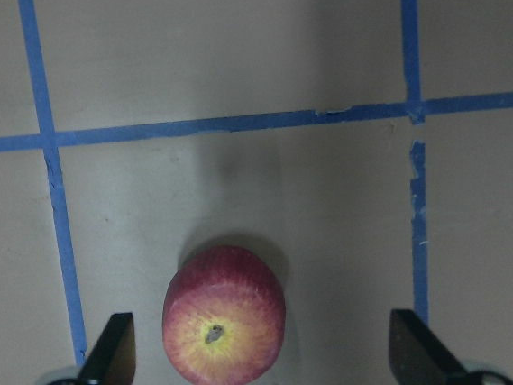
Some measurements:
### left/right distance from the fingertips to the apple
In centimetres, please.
left 1.5

